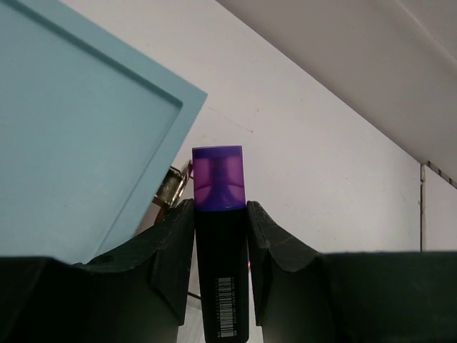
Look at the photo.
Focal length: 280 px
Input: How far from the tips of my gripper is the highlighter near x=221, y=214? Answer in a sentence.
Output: That's about 1.5 centimeters.
